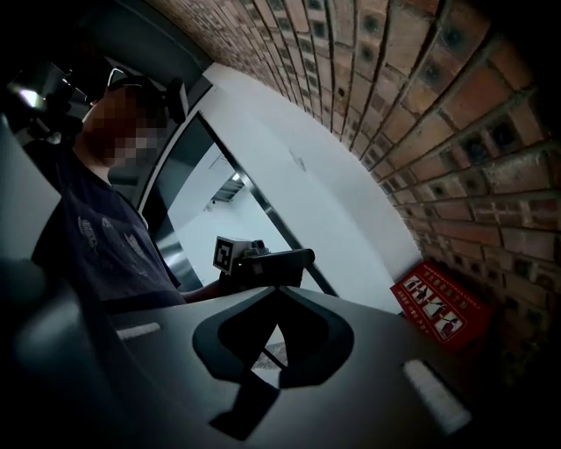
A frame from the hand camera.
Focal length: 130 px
farther-by the surface at (256, 231) vs the surface at (262, 168) ... 11.0 ft.
farther-by the surface at (161, 246) vs the surface at (231, 126) ... 2.1 ft.
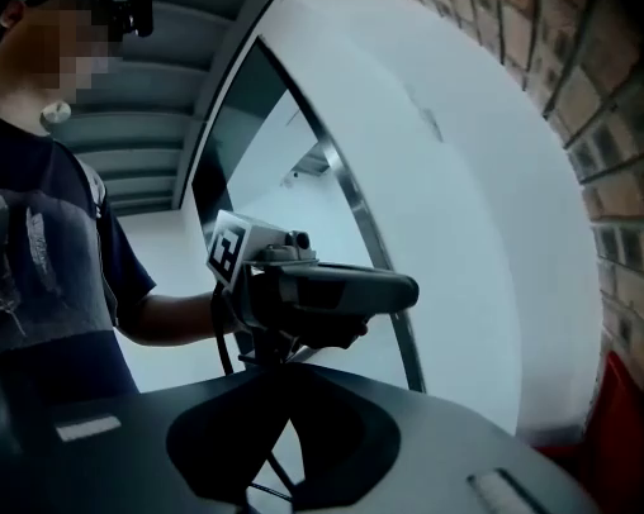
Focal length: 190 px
farther-by the surface at (439, 376) vs the surface at (218, 233) ... 1.2 ft.
